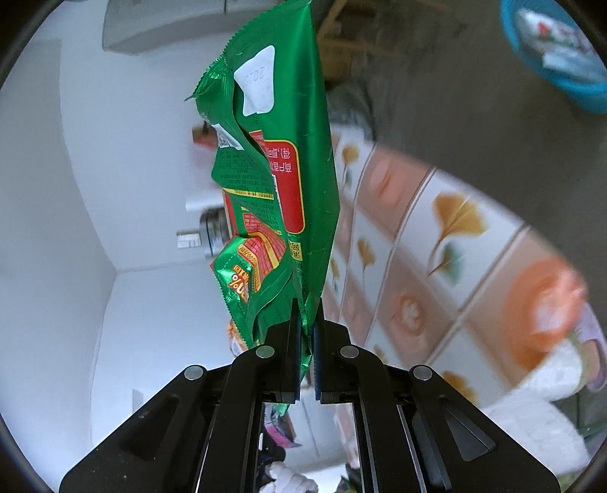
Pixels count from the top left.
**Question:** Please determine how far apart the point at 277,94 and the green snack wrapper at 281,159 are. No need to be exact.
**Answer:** 2 centimetres

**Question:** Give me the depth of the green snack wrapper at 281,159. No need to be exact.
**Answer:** 7 centimetres

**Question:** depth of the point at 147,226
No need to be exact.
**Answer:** 204 centimetres

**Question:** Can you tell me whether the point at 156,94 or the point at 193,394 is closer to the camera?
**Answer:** the point at 193,394

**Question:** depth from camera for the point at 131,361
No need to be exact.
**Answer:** 151 centimetres

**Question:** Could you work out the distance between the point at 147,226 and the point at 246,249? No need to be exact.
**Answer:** 254 centimetres

